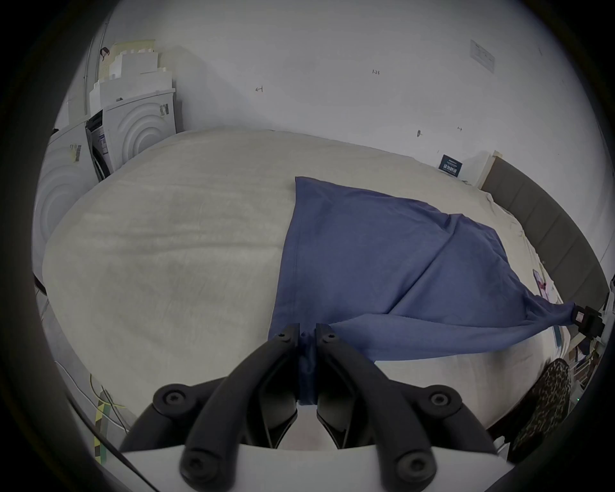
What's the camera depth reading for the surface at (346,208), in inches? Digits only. 12.9
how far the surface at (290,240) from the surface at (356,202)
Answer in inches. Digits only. 6.4
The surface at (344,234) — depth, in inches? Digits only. 11.1
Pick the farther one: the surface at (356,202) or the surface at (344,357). surface at (356,202)
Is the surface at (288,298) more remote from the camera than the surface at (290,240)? no
